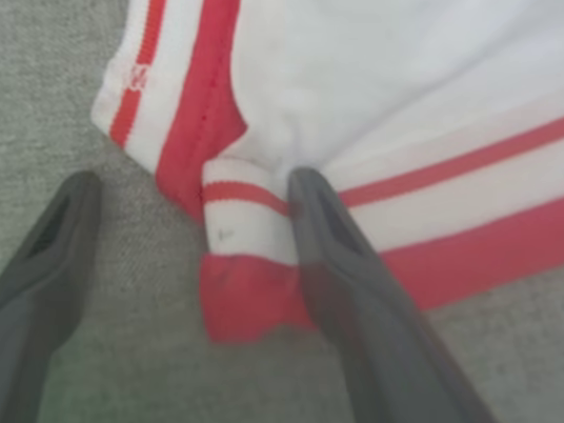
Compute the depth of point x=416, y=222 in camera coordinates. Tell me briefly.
0.105 m, roughly.
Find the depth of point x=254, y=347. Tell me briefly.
Approximately 0.100 m.
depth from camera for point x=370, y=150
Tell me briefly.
I'd say 0.104 m.
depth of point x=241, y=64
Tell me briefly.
Somewhere near 0.098 m.
